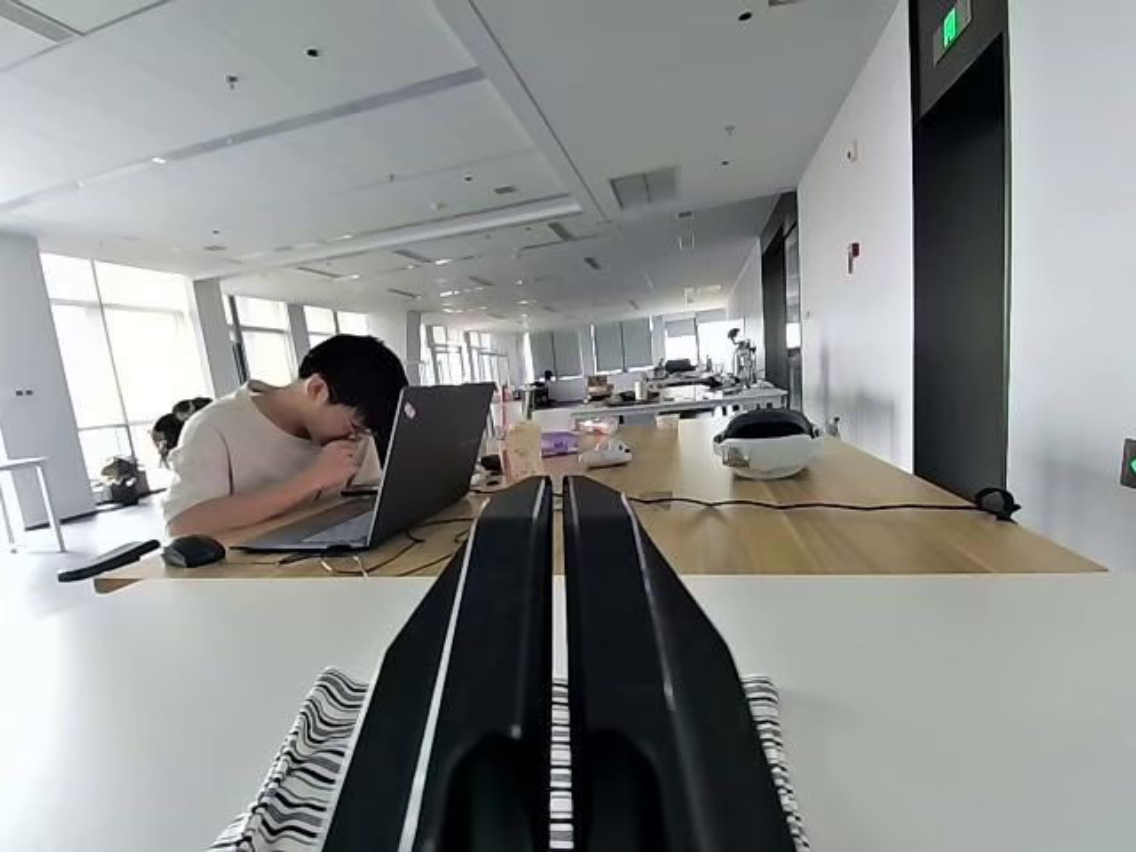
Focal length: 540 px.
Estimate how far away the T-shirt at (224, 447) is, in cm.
97.3
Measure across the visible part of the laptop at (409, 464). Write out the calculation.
Physical size ≈ 40.0 cm
Edge pixels: (315, 551), (494, 386)
Size in pixels = √((494 - 315)² + (551 - 386)²) = 243 px
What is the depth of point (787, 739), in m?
0.306
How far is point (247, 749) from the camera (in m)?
0.349
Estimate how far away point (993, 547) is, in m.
0.564
